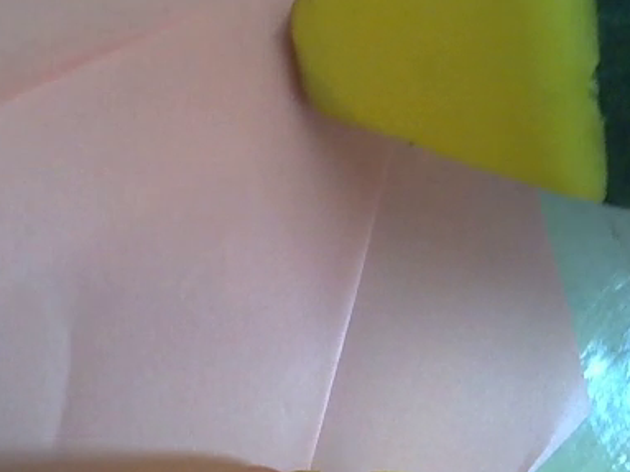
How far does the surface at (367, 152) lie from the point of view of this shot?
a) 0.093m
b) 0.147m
a
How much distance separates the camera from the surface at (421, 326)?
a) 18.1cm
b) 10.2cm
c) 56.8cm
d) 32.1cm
b
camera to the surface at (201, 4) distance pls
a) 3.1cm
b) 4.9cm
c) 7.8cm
c
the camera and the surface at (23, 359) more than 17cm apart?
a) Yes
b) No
b
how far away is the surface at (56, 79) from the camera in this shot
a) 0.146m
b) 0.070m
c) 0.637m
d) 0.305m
b
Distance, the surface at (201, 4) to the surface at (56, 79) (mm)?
19mm
